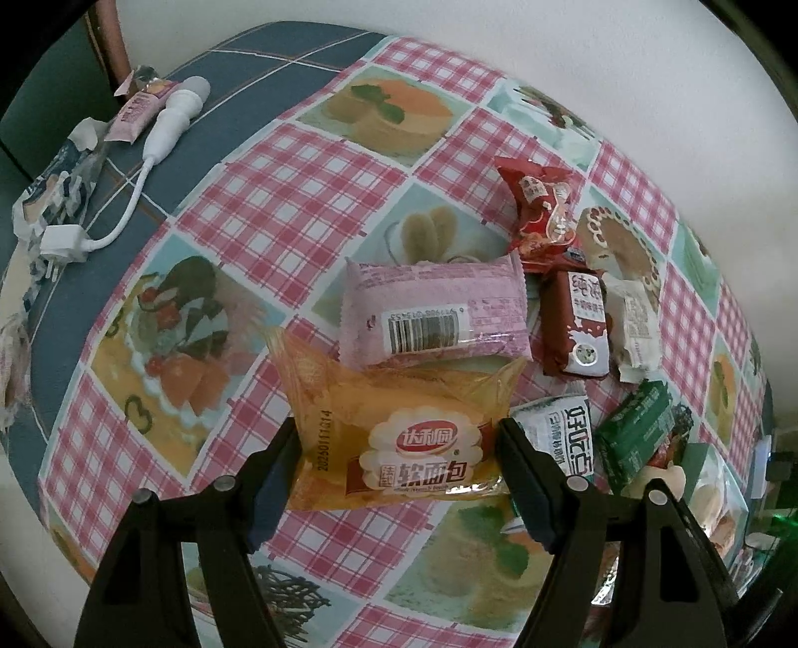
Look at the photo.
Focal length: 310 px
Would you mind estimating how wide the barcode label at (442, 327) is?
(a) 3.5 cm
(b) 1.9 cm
b
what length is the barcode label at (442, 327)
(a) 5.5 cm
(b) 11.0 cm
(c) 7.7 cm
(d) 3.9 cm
d
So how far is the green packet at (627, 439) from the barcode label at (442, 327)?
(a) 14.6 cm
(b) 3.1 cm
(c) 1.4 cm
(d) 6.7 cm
a
